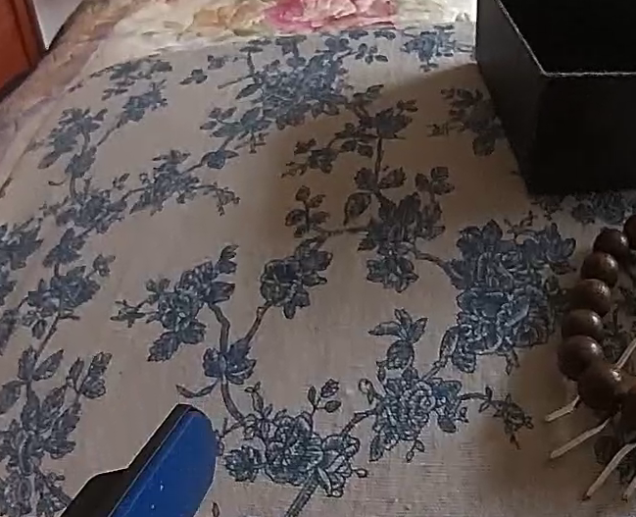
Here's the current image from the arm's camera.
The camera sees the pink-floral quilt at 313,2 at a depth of 1.178 m.
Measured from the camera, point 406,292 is 0.210 m away.
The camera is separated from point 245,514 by 0.160 m.
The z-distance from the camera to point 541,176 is 0.226 m.
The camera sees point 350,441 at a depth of 0.173 m.
